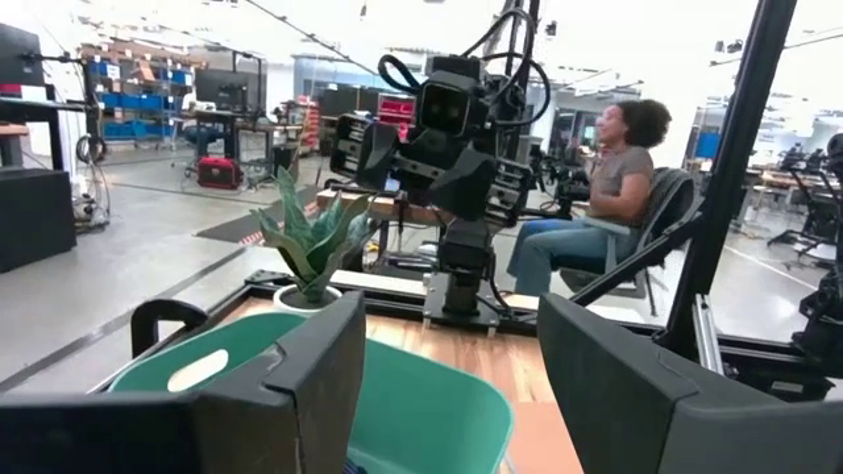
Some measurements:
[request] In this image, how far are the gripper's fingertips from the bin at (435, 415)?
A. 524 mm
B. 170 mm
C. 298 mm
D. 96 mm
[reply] C.
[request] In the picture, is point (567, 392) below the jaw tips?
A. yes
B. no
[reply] A.
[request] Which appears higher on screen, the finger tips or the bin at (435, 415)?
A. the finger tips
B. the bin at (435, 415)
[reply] A.
